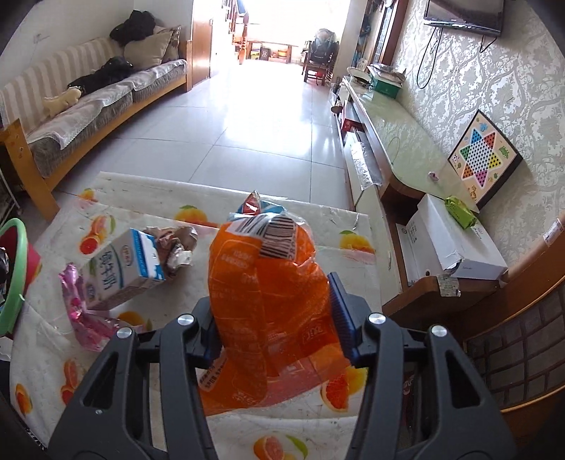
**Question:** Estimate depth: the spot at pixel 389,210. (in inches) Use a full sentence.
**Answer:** From the lens, the spot at pixel 389,210 is about 26.0 inches away.

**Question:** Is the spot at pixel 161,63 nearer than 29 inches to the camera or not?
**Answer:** no

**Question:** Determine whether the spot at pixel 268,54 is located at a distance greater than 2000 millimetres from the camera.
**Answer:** yes

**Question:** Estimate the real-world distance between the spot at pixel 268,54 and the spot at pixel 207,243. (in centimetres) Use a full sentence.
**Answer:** Measured in 3D, the distance from the spot at pixel 268,54 to the spot at pixel 207,243 is 493.0 centimetres.

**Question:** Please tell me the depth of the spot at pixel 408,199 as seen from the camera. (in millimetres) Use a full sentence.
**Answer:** Relative to the camera, the spot at pixel 408,199 sits at a depth of 621 millimetres.

